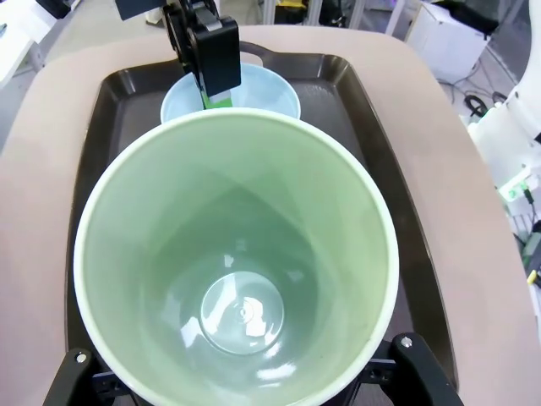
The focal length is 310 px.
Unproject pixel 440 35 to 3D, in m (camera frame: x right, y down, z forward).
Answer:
(1.073, -1.054, 1.435)

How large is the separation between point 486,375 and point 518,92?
426 millimetres

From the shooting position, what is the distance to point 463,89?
1760mm

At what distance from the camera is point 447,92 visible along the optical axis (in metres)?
1.724

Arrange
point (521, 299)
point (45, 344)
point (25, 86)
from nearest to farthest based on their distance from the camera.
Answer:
1. point (45, 344)
2. point (521, 299)
3. point (25, 86)

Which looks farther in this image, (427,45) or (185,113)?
(427,45)

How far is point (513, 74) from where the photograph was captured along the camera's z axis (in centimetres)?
198.9

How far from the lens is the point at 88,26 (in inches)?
74.23

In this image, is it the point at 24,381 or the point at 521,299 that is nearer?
the point at 24,381

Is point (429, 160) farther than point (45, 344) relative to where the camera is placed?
Yes

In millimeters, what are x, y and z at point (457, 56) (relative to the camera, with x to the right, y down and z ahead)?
(1266, -1002, 1547)

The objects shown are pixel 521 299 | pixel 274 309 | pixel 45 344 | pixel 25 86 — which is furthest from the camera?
pixel 25 86

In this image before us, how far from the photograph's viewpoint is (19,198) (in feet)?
0.821

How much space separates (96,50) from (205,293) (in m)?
0.403

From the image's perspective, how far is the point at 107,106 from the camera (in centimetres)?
29.1

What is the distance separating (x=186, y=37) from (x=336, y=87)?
21.0 cm

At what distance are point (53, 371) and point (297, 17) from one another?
1.969 meters

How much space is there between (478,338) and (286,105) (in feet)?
0.930

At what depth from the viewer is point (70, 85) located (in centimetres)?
32.5

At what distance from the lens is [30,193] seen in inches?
9.99

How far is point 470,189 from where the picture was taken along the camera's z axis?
296mm

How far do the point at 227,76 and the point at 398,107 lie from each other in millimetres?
246

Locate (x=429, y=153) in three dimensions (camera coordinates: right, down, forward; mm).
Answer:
(189, -64, 313)
